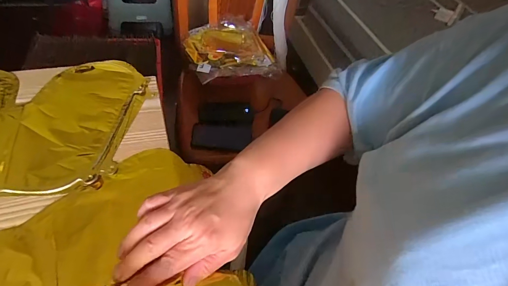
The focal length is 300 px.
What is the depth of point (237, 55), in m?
0.896
